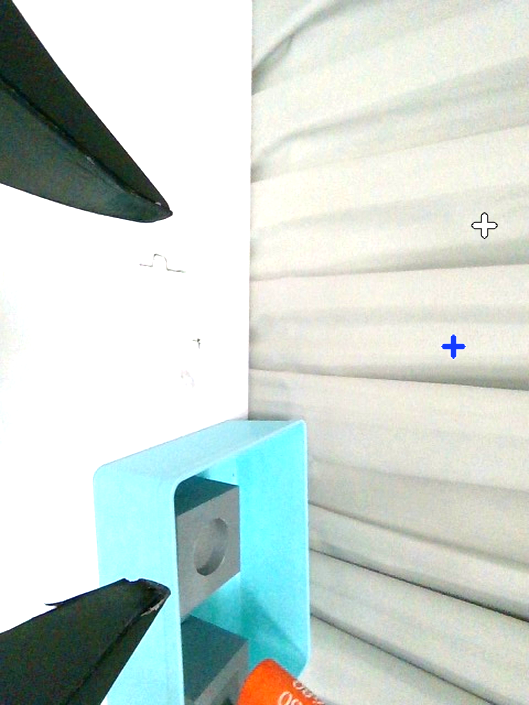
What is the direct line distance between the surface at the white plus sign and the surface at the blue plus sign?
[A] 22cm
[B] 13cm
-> B
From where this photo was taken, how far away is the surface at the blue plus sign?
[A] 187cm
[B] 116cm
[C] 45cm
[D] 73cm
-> C
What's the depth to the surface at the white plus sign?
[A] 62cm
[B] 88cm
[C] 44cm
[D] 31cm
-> C
